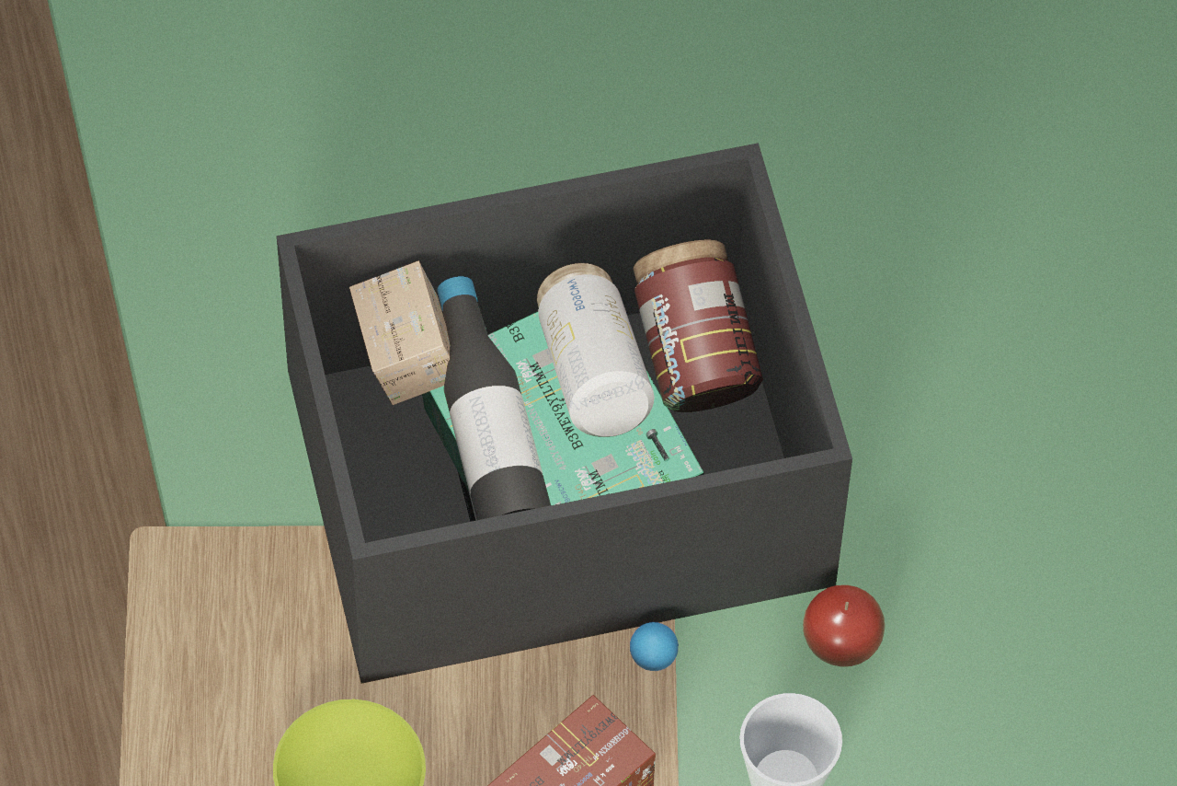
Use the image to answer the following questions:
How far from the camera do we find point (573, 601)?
12.392ft

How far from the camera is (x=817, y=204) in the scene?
404.9 centimetres

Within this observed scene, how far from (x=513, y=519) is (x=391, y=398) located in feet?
0.675

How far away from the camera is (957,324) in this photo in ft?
13.097

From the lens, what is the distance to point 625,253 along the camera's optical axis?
389.6 cm

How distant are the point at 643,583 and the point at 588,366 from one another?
0.198m

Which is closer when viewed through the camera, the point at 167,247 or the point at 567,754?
the point at 567,754

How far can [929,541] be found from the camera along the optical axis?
3890 millimetres

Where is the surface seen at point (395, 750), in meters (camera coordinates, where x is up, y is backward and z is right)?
(-0.288, -3.778, -0.155)

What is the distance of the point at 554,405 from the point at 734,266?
248 mm

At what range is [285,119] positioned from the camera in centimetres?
408.4

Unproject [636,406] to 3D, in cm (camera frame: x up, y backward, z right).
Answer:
(-1.1, -370.5, 3.8)

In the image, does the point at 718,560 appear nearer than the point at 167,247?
Yes

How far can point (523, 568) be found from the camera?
370.6 centimetres

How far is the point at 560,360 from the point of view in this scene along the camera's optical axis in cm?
372.7

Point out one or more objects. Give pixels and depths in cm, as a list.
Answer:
- jar (696,327): 376.0 cm
- bolt (657,444): 377.4 cm

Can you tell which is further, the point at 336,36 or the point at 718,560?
the point at 336,36

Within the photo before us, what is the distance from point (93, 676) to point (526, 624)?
2.825 feet
